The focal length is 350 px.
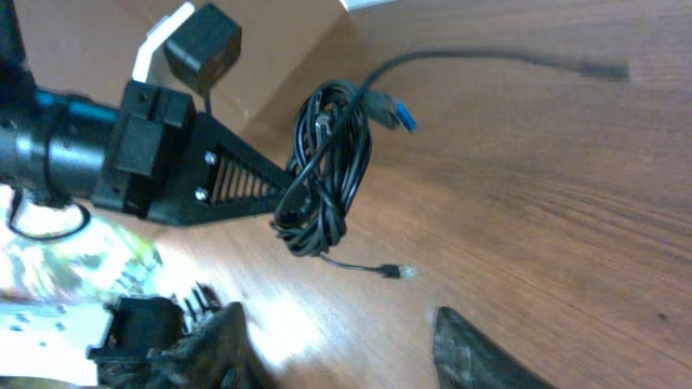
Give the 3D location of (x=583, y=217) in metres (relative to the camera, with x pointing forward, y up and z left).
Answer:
(0.309, -0.021, -0.213)

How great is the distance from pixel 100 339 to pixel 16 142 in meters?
0.236

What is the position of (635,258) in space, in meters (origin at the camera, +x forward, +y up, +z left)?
(0.270, -0.050, -0.227)

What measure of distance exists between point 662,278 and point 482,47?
1.301ft

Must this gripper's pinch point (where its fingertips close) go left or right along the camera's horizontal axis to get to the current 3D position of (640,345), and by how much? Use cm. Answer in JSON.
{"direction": "right", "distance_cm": 20.6}

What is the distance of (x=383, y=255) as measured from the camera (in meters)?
0.418

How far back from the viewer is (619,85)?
0.361 metres

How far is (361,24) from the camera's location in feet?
2.830

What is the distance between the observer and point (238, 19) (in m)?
0.849

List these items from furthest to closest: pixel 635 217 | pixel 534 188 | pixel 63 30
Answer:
pixel 63 30
pixel 534 188
pixel 635 217

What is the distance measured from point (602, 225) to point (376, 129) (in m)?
0.348

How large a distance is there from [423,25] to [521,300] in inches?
22.20

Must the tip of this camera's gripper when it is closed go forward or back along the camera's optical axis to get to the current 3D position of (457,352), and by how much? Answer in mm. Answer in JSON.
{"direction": "back", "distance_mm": 20}

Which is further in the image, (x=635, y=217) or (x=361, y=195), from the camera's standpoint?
(x=361, y=195)

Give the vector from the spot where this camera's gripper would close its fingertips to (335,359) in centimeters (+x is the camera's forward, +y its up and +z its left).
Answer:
(28.1, -14.3, 0.8)

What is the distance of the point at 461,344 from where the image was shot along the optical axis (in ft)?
0.238

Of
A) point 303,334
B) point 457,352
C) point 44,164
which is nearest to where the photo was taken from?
point 457,352

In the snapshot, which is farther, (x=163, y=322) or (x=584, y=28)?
(x=584, y=28)

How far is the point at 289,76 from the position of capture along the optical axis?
95.2cm

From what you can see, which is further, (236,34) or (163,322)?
(163,322)

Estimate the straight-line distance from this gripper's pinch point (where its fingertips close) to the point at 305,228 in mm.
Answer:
128

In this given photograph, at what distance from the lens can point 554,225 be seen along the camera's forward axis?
0.320 metres

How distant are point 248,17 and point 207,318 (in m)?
0.709

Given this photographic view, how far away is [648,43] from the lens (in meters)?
0.369

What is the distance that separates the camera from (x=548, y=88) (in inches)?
16.27

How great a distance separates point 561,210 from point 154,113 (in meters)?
0.338

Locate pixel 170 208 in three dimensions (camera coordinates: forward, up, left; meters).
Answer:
(0.189, -0.008, 0.093)
